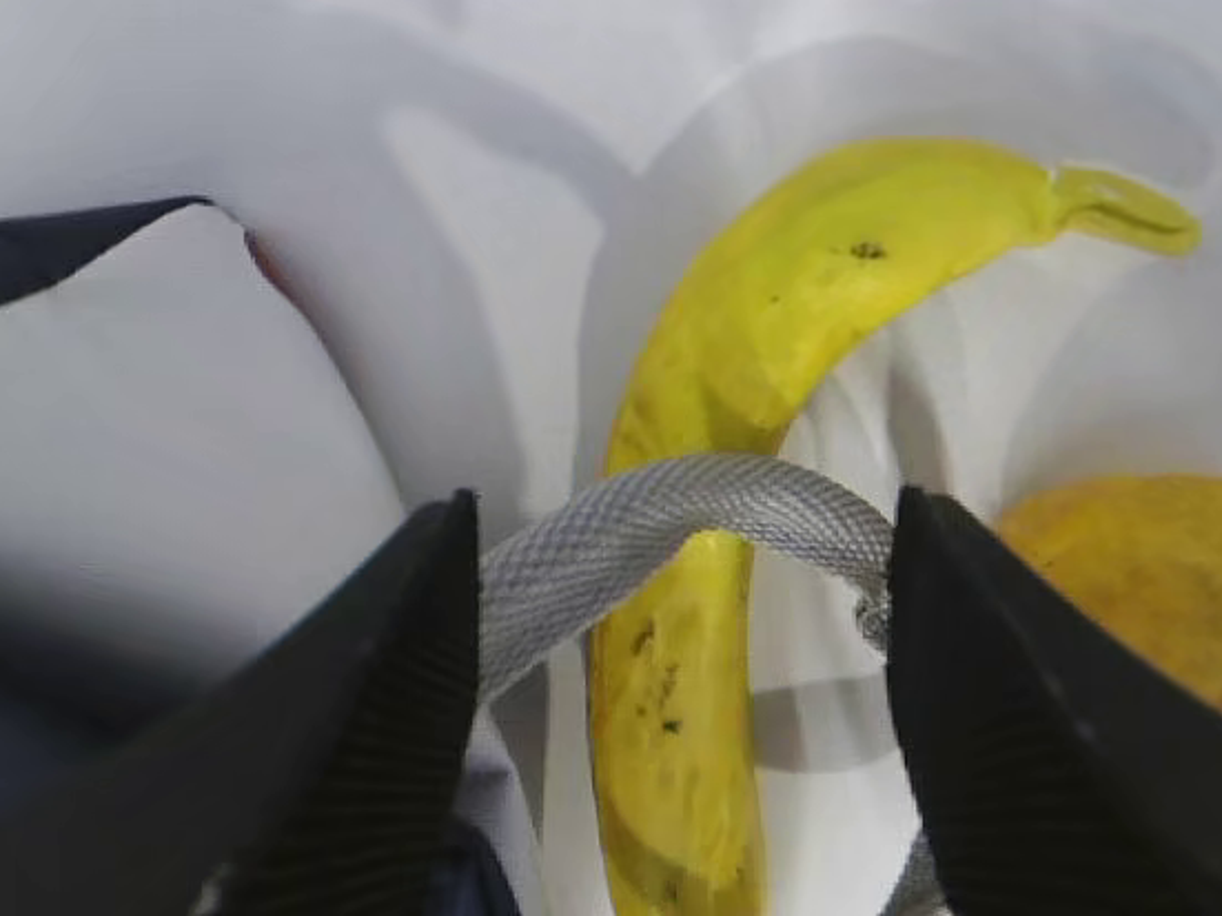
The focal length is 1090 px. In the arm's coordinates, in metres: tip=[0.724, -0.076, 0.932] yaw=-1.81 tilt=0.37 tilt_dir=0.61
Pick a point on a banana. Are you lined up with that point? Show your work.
Banana: at (739, 362)
Spot straight below the gripper: (774, 428)
Error right in the picture ≈ -0.007 m
Error up in the picture ≈ 0.011 m
Picture right, in the arm's axes = (cos(yaw), sin(yaw)) = (cos(-1.81), sin(-1.81)) = (-0.237, -0.972)
Picture up, in the arm's axes = (-sin(yaw), cos(yaw)) = (0.972, -0.237)
Move = error right × picture right + error up × picture up = -0.007 × (-0.237, -0.972) + 0.011 × (0.972, -0.237) = (0.012, 0.004) m
Target = tip + move = (0.724, -0.076) + (0.012, 0.004) = (0.736, -0.072) m
Length of the move = √(0.012² + 0.004²) = 0.013 m
Lined up (within 0.02 m)? 0.013 < 0.02, so yes
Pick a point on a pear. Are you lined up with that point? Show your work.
Pear: at (1216, 608)
Spot straight below the gripper: (774, 428)
Error right in the picture ≈ 0.067 m
Error up in the picture ≈ -0.023 m
Picture right, in the arm's axes = (cos(yaw), sin(yaw)) = (cos(-1.81), sin(-1.81)) = (-0.237, -0.972)
Picture up, in the arm's axes = (-sin(yaw), cos(yaw)) = (0.972, -0.237)
Move = error right × picture right + error up × picture up = 0.067 × (-0.237, -0.972) + (-0.023) × (0.972, -0.237) = (-0.038, -0.060) m
Target = tip + move = (0.724, -0.076) + (-0.038, -0.060) = (0.686, -0.136) m
Length of the move = √((-0.038)² + (-0.060)²) = 0.071 m
Lined up (within 0.02 m)? 0.071 ≥ 0.02, so no
